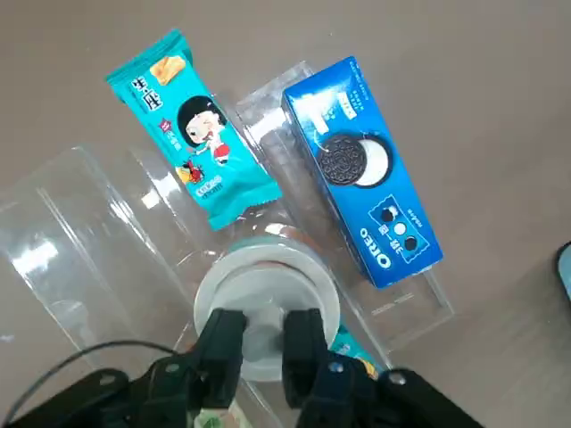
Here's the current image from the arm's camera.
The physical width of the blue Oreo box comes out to 6.4cm.
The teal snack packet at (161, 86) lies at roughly 21.5cm from the camera.
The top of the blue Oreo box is 8.5cm above the floor.
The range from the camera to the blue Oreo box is 26.3cm.
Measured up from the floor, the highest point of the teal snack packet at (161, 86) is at 12.6cm.
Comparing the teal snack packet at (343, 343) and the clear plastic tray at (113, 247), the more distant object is the clear plastic tray.
